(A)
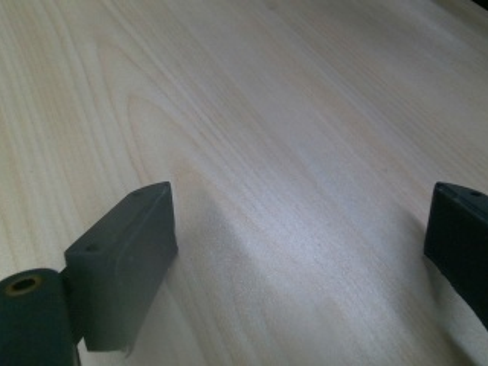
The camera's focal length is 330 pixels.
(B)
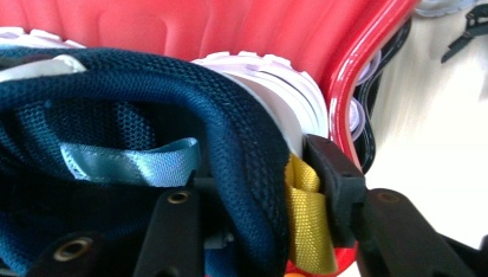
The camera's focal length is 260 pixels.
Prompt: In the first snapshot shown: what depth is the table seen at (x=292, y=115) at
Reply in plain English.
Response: From the lens, the table seen at (x=292, y=115) is about 12.8 cm away.

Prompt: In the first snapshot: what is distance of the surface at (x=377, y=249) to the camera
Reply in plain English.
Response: Seen from the camera, the surface at (x=377, y=249) lies at a depth of 10.0 cm.

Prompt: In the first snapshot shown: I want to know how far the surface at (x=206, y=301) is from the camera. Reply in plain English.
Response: The surface at (x=206, y=301) sits 9.7 cm from the camera.

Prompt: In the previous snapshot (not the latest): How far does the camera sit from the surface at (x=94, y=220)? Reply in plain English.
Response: The camera's distance to the surface at (x=94, y=220) comes out to 11.2 cm.

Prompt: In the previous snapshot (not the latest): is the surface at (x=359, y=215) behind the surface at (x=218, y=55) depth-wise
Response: No.

